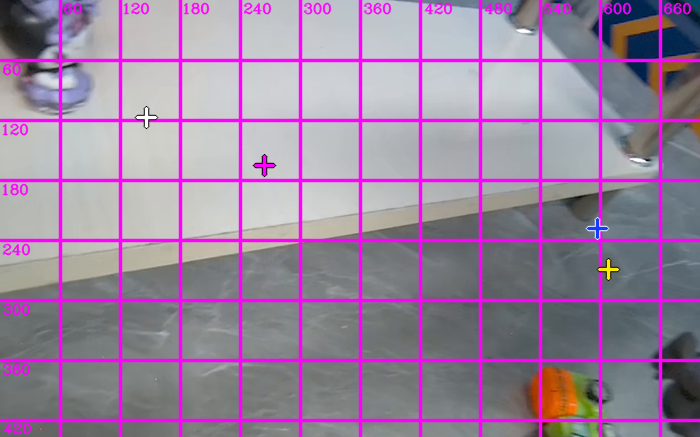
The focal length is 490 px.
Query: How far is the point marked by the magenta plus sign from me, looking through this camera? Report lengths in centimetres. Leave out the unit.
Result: 25.1
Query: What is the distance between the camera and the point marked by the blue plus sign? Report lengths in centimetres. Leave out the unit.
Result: 43.3
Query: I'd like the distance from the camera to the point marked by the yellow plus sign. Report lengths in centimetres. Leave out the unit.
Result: 40.4
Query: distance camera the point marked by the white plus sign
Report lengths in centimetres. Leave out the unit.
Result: 24.4
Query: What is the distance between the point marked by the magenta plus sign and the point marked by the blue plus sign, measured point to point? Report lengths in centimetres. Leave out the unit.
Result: 32.0
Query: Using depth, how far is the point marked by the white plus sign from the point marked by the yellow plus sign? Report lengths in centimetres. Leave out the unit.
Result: 36.2
